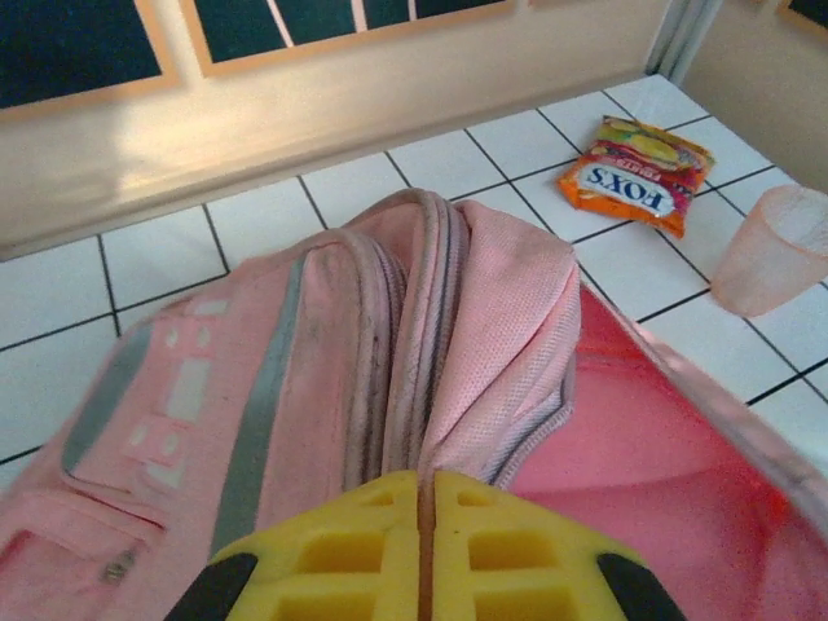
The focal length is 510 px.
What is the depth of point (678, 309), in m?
0.457
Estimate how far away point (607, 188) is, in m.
0.502
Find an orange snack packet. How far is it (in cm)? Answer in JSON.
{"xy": [637, 175], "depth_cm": 50.4}
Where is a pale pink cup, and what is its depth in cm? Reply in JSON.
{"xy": [776, 252], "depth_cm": 38.6}
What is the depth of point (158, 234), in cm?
48.5
